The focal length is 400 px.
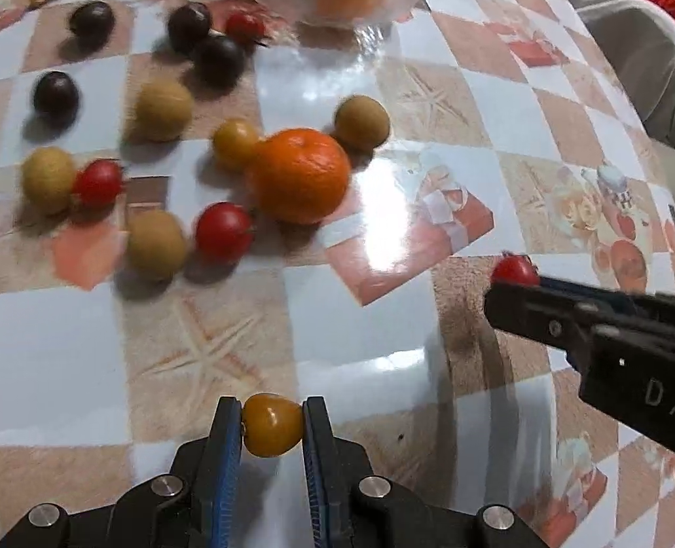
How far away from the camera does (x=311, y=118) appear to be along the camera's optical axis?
7.34 inches

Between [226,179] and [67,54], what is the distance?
12.6 cm

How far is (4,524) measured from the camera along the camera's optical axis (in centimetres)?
9.5

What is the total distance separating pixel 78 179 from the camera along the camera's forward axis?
0.131 m

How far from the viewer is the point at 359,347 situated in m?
0.160

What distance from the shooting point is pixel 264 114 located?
0.589ft

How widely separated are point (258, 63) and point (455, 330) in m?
0.163

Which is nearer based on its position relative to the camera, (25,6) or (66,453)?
(66,453)

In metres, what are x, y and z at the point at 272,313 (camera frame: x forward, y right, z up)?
(0.154, -0.025, -0.015)

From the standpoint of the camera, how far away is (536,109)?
24.7cm

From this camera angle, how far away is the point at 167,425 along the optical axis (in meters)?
0.130

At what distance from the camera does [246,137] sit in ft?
0.503

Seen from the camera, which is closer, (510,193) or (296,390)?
(296,390)

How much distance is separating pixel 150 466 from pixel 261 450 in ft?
0.175

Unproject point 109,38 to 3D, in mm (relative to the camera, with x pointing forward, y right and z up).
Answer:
(170, -119, 134)

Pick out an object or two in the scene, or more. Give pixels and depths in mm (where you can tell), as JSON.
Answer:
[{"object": "sofa", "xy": [662, 29]}, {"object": "yellow cherry tomato", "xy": [272, 424], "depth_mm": 104}]

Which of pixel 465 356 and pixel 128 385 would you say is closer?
pixel 128 385

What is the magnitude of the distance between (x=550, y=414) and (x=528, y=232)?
97 millimetres
